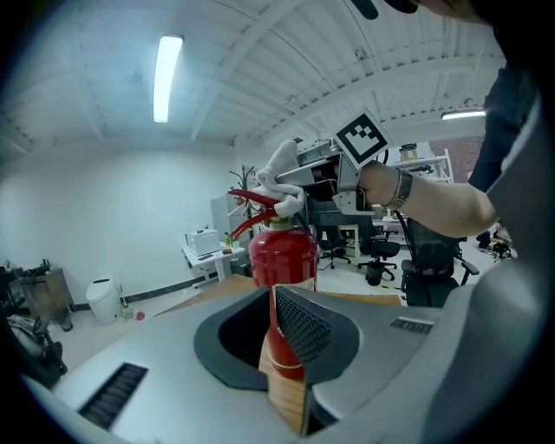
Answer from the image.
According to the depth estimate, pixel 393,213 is 2.1 m from the camera.
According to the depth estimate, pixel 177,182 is 1.9 m from the camera.
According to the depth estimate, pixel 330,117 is 2.1 m from the camera.
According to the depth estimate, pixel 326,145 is 1.0 m from the camera.
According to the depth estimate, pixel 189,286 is 1.9 m from the camera.
